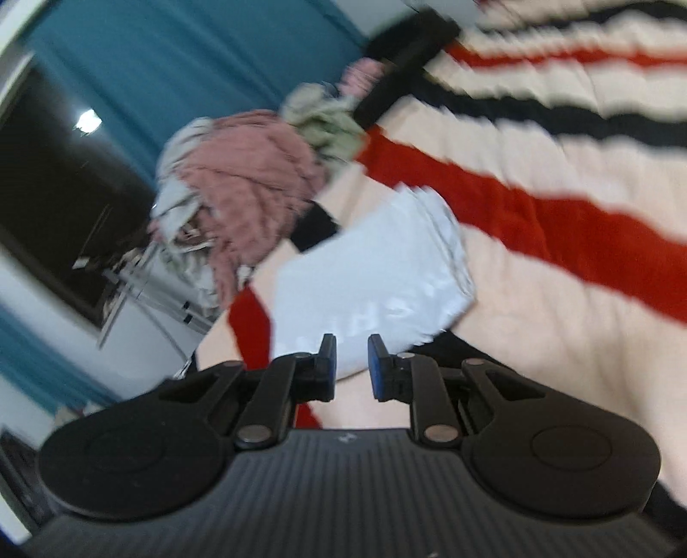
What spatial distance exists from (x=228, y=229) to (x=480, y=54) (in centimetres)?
91.2

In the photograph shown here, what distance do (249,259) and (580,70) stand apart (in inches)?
41.34

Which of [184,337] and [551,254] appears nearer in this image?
[551,254]

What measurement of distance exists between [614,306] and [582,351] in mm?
44

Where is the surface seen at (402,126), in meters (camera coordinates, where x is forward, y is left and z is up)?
(0.542, -0.097, 0.259)

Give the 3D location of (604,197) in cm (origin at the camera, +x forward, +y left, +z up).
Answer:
(22.6, -24.2, 6.6)

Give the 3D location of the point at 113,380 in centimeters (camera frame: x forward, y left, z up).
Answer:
(149.6, 146.7, -70.9)

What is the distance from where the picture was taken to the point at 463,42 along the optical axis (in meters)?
0.641

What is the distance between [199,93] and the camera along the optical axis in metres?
1.293

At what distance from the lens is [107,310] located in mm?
1423

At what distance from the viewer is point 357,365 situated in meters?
0.324

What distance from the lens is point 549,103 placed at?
0.350 m

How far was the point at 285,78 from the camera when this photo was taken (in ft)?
4.776

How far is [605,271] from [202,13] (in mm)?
1885

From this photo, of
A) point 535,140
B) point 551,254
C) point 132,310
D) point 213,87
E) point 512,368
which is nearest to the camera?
point 512,368

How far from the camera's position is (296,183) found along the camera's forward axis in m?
1.093

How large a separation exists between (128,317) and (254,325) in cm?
145.8

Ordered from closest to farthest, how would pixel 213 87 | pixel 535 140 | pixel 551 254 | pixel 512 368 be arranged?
pixel 512 368
pixel 551 254
pixel 535 140
pixel 213 87

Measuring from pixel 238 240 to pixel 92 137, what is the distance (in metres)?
1.233

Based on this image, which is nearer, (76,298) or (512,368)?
(512,368)

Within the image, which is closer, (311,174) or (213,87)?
(311,174)

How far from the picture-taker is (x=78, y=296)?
139.0cm

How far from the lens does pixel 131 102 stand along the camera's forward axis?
1.138m
